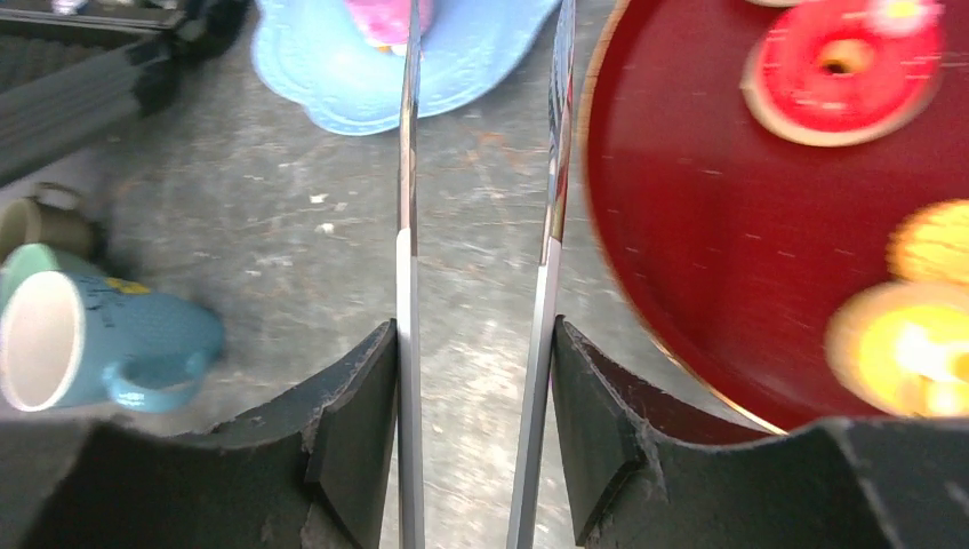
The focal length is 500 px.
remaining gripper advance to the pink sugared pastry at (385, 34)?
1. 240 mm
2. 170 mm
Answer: 1. 240 mm
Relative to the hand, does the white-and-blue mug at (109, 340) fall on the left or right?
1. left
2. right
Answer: 1. left
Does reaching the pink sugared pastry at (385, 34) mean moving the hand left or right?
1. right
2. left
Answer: 2. left
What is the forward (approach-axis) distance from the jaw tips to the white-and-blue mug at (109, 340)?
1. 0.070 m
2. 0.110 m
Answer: 1. 0.070 m
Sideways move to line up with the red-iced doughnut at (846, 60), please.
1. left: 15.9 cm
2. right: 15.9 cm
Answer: 2. right: 15.9 cm
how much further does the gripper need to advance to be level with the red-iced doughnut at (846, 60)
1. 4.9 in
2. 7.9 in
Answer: 1. 4.9 in
